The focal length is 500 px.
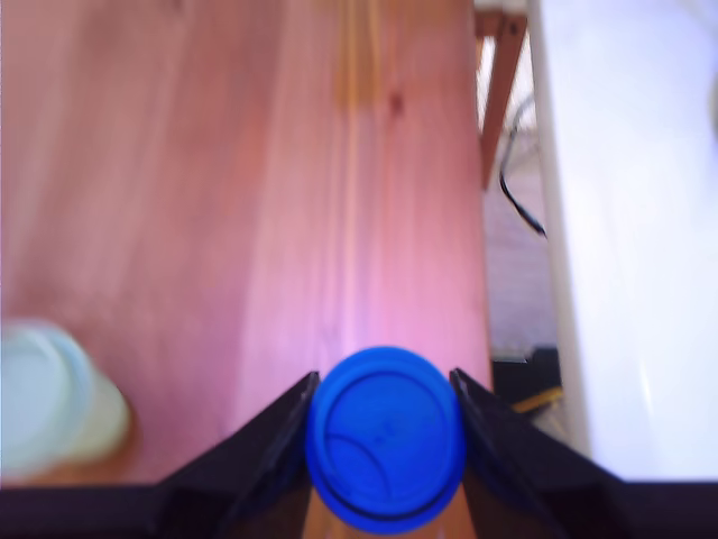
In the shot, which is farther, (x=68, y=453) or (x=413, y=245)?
(x=413, y=245)

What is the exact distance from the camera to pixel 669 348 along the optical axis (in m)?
0.162

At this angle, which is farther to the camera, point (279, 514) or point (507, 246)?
point (507, 246)

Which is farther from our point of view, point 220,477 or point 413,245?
point 413,245

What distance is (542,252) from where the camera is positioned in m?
1.027

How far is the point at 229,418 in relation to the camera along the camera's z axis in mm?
167

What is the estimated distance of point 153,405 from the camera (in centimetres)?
16.8

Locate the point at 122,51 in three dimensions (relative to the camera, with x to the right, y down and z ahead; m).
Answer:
(-0.106, -0.098, 0.224)

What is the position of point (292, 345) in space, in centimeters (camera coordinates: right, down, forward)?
(-2.4, 2.5, 17.6)

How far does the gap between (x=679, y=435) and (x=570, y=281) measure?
0.056 m

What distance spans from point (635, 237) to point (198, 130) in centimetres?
17.2

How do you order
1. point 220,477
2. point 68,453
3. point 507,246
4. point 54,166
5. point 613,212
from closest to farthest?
1. point 220,477
2. point 68,453
3. point 613,212
4. point 54,166
5. point 507,246

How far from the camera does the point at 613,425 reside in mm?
155

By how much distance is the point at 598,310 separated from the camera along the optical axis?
169 mm

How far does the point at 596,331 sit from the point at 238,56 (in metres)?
0.183

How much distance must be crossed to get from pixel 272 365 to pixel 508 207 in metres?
0.966

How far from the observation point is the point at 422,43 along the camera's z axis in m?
0.226

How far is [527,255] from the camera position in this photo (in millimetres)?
1023

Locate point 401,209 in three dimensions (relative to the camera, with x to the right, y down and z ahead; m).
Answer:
(0.015, -0.025, 0.196)

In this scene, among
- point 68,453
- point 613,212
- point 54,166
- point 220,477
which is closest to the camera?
point 220,477

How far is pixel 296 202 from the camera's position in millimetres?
197

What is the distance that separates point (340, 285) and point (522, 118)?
3.558ft

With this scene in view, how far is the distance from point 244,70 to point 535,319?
861mm
